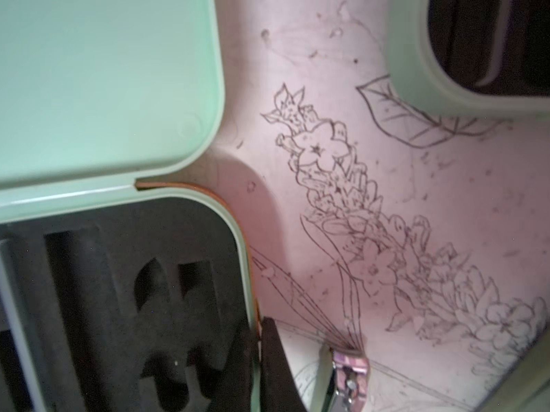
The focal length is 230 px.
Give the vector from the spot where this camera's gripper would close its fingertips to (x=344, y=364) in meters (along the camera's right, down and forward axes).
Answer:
(0.038, 0.016, 0.010)

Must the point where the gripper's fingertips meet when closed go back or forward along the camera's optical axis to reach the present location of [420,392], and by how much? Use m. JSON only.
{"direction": "forward", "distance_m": 0.022}

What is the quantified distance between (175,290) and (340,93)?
0.312 feet

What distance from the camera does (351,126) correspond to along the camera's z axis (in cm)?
9.5

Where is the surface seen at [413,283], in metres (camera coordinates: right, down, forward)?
(0.060, 0.031, 0.107)

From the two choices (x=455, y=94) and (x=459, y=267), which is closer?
(x=455, y=94)

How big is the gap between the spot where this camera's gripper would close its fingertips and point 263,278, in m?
0.020

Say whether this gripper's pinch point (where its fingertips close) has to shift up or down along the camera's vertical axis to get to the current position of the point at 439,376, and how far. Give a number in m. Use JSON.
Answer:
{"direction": "down", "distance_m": 0.025}

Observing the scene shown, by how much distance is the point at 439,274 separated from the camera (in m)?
0.107

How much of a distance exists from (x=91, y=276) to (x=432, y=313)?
141 mm

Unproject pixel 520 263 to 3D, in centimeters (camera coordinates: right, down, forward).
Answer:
(10.2, 2.2, 10.7)

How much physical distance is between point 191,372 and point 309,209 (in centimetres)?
7.8

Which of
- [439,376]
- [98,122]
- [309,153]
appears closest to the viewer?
[98,122]

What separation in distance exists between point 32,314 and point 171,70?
3.59 inches

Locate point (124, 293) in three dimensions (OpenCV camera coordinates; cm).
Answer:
(-5.5, 3.0, 8.1)

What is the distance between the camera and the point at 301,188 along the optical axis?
0.323 ft

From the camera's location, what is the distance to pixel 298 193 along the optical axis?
0.324 feet

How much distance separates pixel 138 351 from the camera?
0.295ft

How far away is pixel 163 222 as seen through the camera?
78mm

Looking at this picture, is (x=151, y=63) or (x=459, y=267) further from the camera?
(x=459, y=267)

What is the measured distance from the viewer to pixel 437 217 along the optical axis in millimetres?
102

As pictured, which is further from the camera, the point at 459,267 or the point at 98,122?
the point at 459,267

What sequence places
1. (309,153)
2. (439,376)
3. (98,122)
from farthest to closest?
(439,376) → (309,153) → (98,122)

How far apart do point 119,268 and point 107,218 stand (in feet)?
0.059

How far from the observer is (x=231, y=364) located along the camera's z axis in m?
0.070

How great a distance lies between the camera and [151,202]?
0.243 ft

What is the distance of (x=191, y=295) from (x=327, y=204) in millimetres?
65
